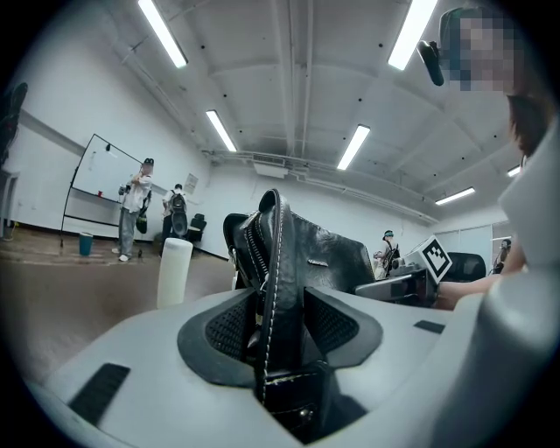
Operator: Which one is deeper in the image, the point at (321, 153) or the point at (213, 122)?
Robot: The point at (321, 153) is deeper.
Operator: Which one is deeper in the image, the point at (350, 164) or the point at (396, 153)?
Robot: The point at (350, 164) is deeper.
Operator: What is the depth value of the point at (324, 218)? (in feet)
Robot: The camera is 12.3 ft from the point at (324, 218).
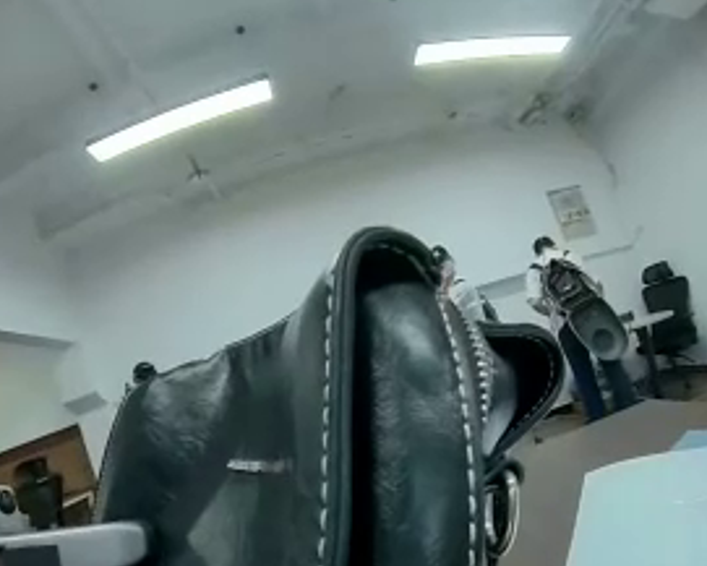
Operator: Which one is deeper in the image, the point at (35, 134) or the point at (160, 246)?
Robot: The point at (160, 246) is deeper.
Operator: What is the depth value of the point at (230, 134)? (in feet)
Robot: The camera is 11.3 ft from the point at (230, 134).
